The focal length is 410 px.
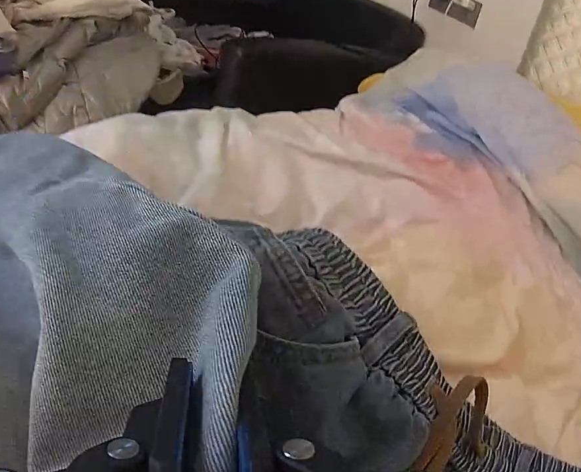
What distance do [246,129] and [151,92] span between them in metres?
0.470

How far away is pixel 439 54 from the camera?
0.708m

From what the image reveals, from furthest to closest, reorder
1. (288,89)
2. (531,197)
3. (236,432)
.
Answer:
(288,89) > (531,197) > (236,432)

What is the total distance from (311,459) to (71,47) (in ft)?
2.567

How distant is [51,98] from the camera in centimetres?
61.3

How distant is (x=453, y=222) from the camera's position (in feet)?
1.254

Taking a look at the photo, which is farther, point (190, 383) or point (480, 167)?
point (480, 167)

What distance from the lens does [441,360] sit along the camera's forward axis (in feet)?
0.908

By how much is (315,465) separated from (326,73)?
83.1 cm

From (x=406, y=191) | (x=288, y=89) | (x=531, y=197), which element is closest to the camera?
(x=406, y=191)

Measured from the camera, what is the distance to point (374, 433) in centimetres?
19.1

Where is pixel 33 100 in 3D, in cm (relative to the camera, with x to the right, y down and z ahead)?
(-43.9, -25.3, 58.3)

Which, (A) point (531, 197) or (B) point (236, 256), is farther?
(A) point (531, 197)

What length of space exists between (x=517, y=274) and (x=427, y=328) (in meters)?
0.154

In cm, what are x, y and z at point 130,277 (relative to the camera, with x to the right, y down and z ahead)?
(-5.3, 1.4, 12.8)

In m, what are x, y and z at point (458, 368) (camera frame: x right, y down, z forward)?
(0.130, 0.095, 0.276)

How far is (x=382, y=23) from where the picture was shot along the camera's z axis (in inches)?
44.33

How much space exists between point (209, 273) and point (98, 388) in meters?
0.053

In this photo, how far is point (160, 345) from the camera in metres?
0.119

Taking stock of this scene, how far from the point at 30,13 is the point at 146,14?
9.57 inches

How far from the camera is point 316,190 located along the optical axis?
14.29 inches

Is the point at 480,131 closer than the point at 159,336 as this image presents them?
No

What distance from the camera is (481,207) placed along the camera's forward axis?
18.43 inches
